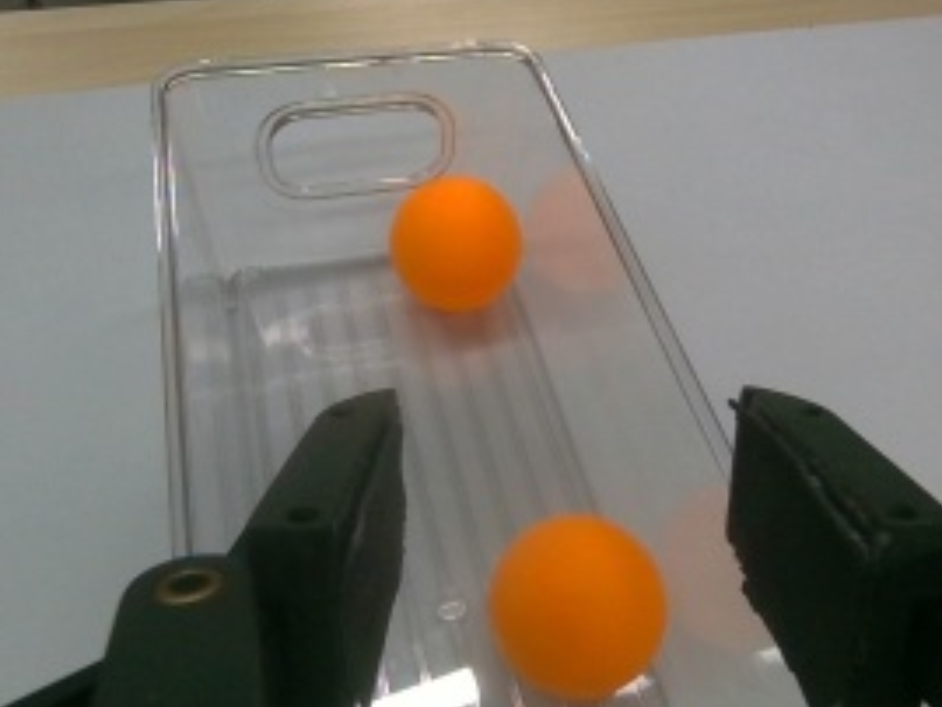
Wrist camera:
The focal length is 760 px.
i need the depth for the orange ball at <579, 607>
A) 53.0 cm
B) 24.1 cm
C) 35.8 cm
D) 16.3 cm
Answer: D)
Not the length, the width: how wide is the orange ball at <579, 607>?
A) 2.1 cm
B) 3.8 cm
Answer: B)
